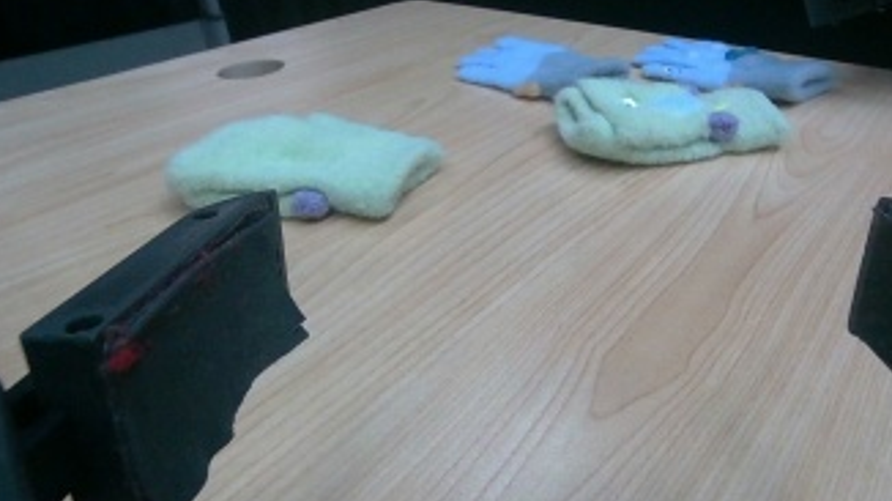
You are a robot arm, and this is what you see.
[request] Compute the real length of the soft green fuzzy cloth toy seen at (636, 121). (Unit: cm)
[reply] 12 centimetres.
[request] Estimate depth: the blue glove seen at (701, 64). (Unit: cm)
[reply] 40 centimetres.
